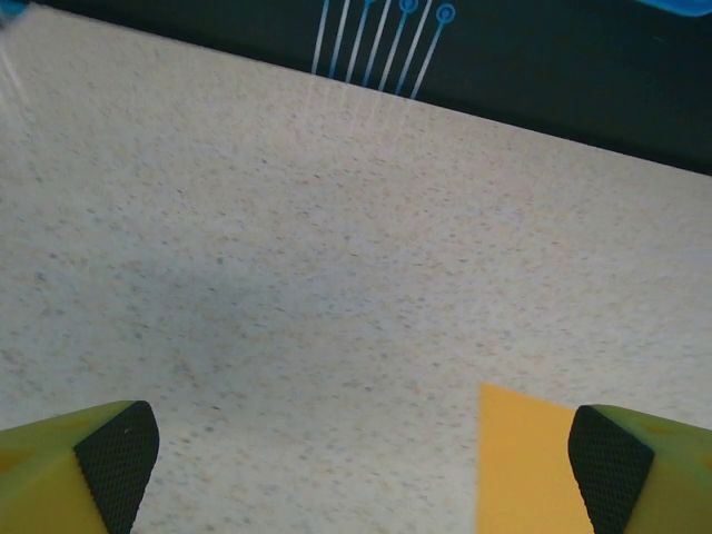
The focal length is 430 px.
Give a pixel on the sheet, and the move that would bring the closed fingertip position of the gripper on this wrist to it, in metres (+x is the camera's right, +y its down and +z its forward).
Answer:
(523, 467), offset (0.101, 0.089, 0.170)

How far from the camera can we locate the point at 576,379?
31.0 centimetres

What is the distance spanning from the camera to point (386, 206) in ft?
1.189

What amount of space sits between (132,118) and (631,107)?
0.515 m

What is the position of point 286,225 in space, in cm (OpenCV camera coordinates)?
(-5.2, -3.1, 32.5)

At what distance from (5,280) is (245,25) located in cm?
31.9

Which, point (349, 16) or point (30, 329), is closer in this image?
point (30, 329)

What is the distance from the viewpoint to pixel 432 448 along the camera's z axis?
0.840 ft

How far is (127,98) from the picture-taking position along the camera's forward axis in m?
0.361

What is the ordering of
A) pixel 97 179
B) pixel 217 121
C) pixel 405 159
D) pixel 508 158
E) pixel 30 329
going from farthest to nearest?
pixel 508 158 → pixel 405 159 → pixel 217 121 → pixel 97 179 → pixel 30 329

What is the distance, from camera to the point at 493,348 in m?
0.307

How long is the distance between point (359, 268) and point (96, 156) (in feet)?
0.698

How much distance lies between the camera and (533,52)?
1.445 feet

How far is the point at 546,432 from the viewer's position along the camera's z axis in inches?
11.04

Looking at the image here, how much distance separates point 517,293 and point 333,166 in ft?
0.610

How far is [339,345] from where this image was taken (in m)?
0.280

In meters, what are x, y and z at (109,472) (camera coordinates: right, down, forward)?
(-0.045, 0.037, 0.078)

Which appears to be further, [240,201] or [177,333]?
[240,201]
